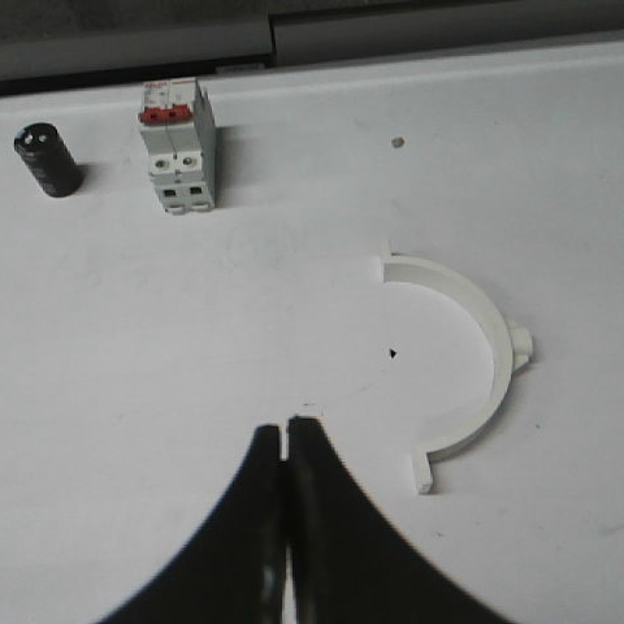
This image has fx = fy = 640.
(1) Left/right offset of the small dark cylinder with respect to the end effector? (in centimeters) Format: JSON Use signs: + is right.
Solution: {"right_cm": -16.5}
(2) Report the depth value at the small dark cylinder. (in centimeters) Format: JSON
Solution: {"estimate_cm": 42.4}
(3) For alignment with the small dark cylinder, how much vertical motion in the tool frame does the gripper need? (in centimeters) Format: JSON Positive means down.
Solution: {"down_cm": -1.7}
